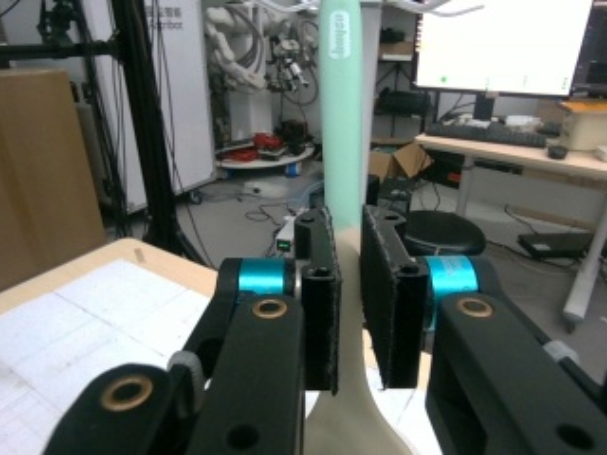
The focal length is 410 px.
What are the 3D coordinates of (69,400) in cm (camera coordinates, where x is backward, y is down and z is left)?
(-49.3, 20.9, 28.2)

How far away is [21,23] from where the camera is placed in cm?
201.4

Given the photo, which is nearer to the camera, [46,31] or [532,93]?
[46,31]

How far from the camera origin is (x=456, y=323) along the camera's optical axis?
6.5cm

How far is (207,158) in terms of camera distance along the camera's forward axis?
9.393 ft

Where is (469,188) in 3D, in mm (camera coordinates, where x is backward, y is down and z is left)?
(-1906, -180, -768)

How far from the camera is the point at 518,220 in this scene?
97.06 inches

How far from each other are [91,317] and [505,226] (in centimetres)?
232.3

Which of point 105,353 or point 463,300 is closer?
point 463,300

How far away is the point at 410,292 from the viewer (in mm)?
79

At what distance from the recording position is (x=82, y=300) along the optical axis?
2.221 ft

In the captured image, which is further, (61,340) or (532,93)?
(532,93)

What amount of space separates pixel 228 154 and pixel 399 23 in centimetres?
163.6

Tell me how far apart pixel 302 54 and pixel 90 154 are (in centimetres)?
185.0

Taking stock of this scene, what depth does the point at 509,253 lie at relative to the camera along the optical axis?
2118 millimetres

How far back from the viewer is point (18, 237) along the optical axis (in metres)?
1.83

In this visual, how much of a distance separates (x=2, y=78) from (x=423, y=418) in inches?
77.56

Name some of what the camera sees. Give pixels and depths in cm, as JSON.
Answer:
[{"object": "pale green utensil", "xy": [342, 143], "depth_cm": 11.4}]
